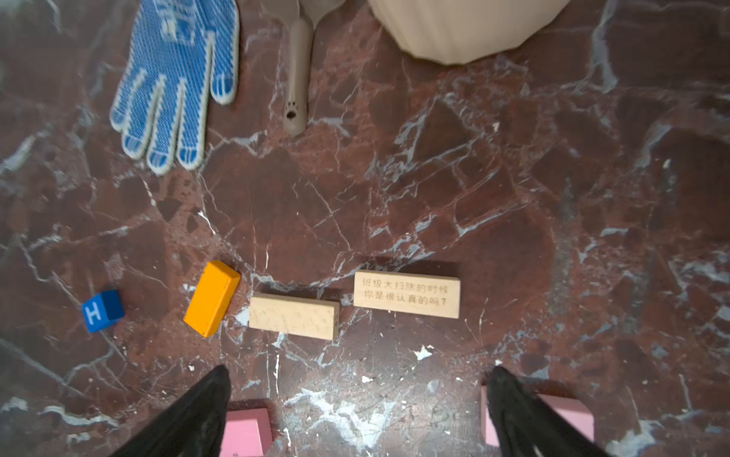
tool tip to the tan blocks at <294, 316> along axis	9 centimeters
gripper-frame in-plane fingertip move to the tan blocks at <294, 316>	left by 5 centimeters, down by 6 centimeters
